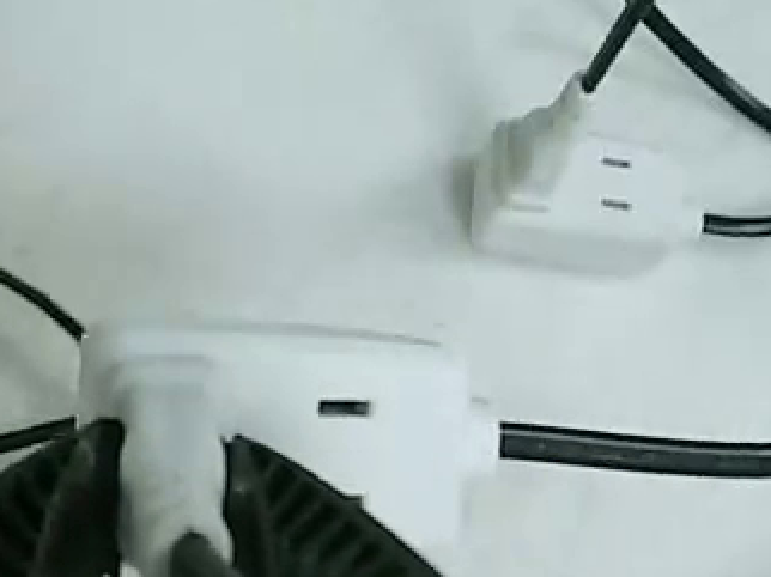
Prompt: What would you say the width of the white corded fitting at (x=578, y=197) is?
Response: Roughly 45 mm

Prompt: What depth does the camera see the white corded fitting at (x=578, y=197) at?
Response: Roughly 267 mm

